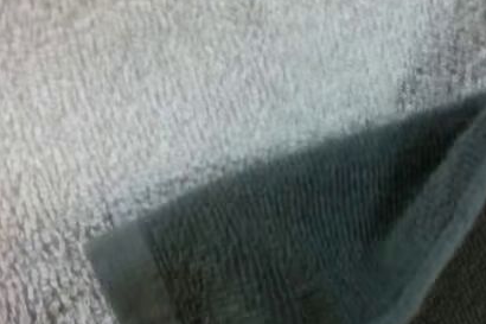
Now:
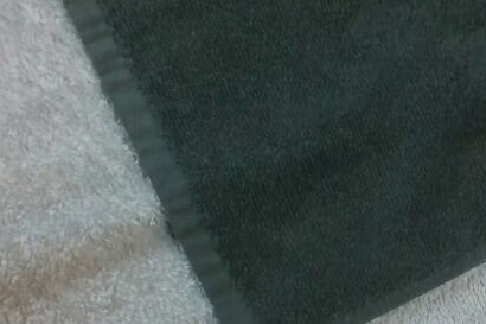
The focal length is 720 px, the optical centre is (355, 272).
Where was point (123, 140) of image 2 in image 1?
out of view
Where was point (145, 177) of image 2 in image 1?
out of view
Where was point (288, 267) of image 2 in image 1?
out of view
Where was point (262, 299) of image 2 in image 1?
out of view
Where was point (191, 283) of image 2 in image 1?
out of view
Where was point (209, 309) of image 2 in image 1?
out of view
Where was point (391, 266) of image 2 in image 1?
out of view
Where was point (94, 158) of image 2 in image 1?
out of view
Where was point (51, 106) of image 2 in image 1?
out of view
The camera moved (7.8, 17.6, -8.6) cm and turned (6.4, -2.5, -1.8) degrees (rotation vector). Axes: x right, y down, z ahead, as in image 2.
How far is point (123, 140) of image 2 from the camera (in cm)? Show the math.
Same point in image 1: out of view, so can't triangulate
Depth by eye ≈ 28.3 cm
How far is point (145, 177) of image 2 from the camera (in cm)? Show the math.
Same point in image 1: out of view, so can't triangulate
Depth by eye ≈ 28.5 cm
